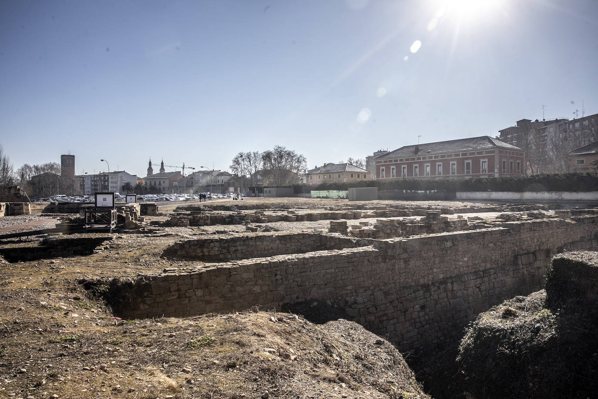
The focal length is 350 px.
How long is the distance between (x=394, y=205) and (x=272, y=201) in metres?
17.7

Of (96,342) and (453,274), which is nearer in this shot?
(96,342)

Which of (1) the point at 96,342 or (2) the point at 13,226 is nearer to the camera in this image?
(1) the point at 96,342

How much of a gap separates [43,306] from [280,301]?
4284mm

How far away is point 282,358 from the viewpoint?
14.7ft

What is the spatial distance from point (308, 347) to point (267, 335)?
2.13 feet

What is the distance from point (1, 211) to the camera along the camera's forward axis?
26.2m

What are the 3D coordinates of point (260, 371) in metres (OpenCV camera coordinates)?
(-0.44, 1.97, 4.07)

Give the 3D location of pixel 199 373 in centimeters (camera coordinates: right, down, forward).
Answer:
(-108, 190, 388)

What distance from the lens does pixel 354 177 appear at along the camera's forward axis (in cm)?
7656

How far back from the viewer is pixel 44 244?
424 inches

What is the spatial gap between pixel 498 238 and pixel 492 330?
19.9 feet

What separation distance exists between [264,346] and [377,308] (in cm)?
465

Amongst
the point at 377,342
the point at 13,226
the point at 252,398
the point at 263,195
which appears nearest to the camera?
the point at 252,398

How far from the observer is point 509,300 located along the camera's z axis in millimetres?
9188

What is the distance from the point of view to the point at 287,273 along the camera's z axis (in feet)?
25.9

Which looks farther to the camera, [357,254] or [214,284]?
[357,254]

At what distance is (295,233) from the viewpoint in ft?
41.5

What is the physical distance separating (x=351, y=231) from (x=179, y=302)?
7.83 meters

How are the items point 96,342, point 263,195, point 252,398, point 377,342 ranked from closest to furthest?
1. point 252,398
2. point 96,342
3. point 377,342
4. point 263,195

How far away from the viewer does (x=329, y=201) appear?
4706 centimetres

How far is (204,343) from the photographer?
4527 mm

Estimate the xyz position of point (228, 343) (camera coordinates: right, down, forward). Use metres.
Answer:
(-0.91, 1.85, 4.57)
